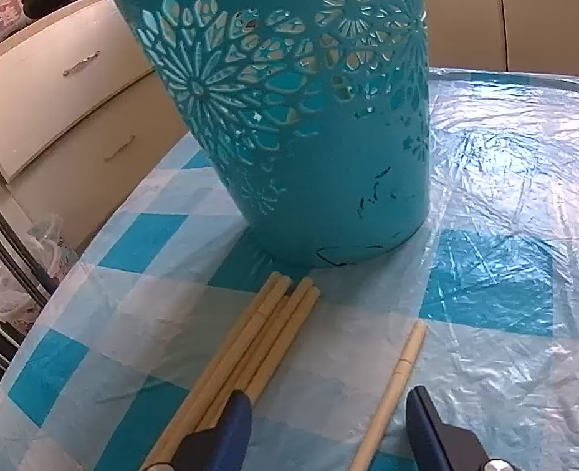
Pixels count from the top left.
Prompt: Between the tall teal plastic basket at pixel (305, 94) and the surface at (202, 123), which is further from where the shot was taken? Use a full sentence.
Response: Between the surface at (202, 123) and the tall teal plastic basket at pixel (305, 94), the object deeper in the scene is the surface at (202, 123).

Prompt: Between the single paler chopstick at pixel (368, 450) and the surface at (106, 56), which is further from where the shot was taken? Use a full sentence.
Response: Between the surface at (106, 56) and the single paler chopstick at pixel (368, 450), the object deeper in the scene is the surface at (106, 56).

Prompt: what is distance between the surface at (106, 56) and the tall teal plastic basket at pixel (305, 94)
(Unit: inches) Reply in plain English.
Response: Straight-line distance, the surface at (106, 56) to the tall teal plastic basket at pixel (305, 94): 48.0 inches.

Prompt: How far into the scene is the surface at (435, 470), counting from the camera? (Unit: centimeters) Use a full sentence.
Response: The surface at (435, 470) lies at roughly 7.3 centimeters from the camera.

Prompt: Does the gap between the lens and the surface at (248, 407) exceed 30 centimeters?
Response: No

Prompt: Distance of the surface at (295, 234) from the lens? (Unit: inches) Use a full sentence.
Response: The surface at (295, 234) is at a depth of 6.7 inches.

